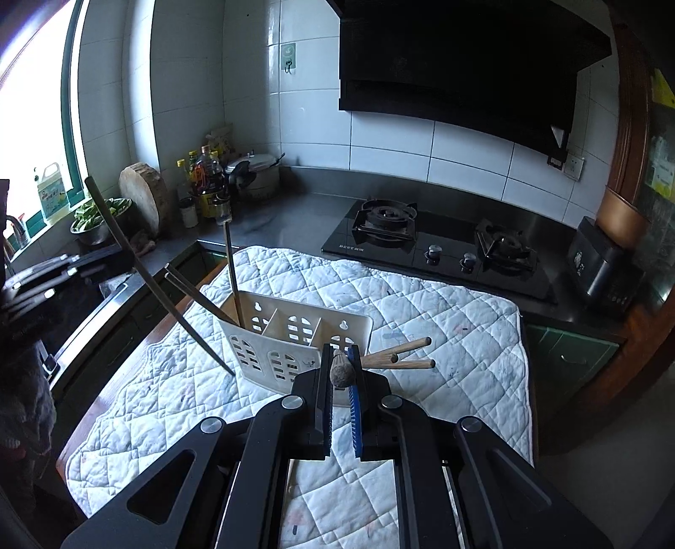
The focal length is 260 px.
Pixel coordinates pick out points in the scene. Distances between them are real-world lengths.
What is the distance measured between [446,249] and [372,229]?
0.242m

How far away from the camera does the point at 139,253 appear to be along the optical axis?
2.334ft

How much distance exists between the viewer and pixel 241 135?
104.5 cm

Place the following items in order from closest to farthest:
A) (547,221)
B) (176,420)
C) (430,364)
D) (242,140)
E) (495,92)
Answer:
(430,364), (176,420), (495,92), (547,221), (242,140)

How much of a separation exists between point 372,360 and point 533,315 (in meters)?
0.592

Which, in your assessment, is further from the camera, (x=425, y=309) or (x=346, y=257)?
(x=346, y=257)

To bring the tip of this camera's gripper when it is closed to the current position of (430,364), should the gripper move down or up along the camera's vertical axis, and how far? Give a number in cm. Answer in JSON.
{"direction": "down", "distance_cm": 2.7}

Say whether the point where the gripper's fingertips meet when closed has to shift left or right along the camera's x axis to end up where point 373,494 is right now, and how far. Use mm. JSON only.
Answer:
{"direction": "right", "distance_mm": 47}

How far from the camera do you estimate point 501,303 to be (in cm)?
53.0

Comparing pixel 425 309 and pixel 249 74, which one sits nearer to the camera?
pixel 425 309

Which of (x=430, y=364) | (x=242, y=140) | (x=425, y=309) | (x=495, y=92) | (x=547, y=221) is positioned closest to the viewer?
(x=430, y=364)

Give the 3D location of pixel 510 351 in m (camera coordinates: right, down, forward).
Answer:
(0.352, 0.128, 0.429)

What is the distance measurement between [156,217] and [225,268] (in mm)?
389

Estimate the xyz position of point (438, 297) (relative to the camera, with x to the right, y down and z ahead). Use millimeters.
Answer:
(228, 22, 547)

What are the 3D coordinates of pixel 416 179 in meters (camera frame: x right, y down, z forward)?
(0.323, -0.435, 0.951)

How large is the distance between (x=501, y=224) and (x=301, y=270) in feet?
2.767

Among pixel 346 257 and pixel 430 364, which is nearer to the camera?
pixel 430 364

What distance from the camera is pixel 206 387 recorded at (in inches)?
14.57

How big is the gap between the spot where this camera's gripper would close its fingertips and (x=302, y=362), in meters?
0.183

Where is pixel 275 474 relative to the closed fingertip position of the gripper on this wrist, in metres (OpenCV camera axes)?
(-0.016, 0.008, -0.080)

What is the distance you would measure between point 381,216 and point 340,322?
58.5 cm

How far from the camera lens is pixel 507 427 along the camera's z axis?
0.308 metres

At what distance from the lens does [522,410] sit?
1.062ft

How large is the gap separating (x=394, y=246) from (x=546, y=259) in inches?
24.29

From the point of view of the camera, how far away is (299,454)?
0.219 feet

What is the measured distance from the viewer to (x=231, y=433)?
0.067m

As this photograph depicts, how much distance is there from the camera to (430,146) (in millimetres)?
849
